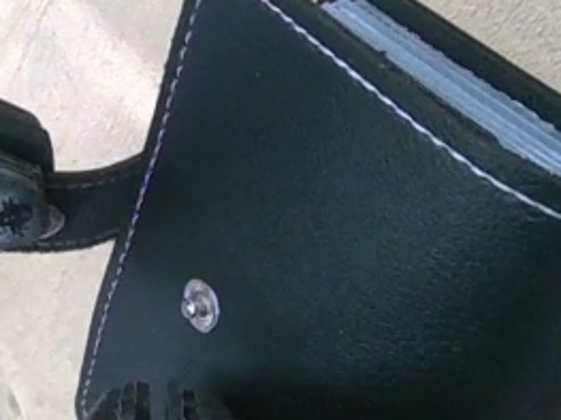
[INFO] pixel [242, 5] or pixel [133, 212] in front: pixel [242, 5]
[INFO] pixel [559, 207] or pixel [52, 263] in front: pixel [559, 207]
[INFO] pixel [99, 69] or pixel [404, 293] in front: pixel [404, 293]
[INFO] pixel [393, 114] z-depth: 11.6 cm
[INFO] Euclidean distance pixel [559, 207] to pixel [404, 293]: 2.3 cm
